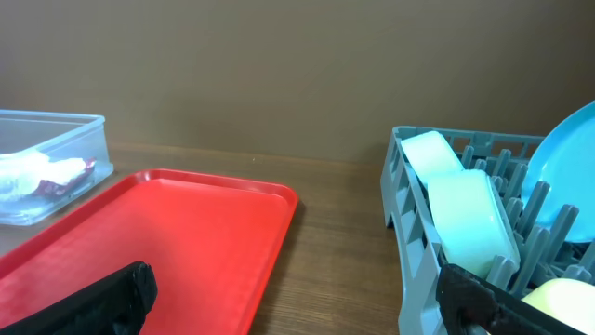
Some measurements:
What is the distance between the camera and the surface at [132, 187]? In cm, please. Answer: ~50.7 cm
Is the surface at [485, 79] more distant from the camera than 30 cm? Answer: yep
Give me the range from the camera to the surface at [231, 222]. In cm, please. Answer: ~42.5 cm
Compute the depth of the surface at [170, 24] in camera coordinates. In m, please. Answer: ~0.567 m
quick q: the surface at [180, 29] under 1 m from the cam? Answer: yep
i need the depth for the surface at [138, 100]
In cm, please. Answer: ~64.7 cm
